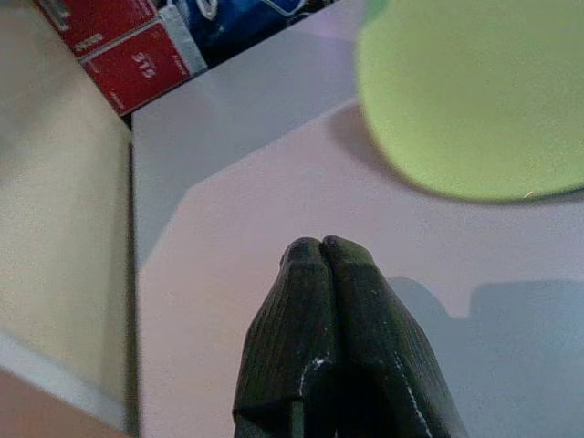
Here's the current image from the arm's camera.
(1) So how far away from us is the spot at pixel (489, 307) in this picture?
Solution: 14.5 cm.
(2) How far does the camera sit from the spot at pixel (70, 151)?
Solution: 38.8 cm.
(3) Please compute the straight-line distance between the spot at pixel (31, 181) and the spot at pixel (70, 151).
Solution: 11.2 cm.
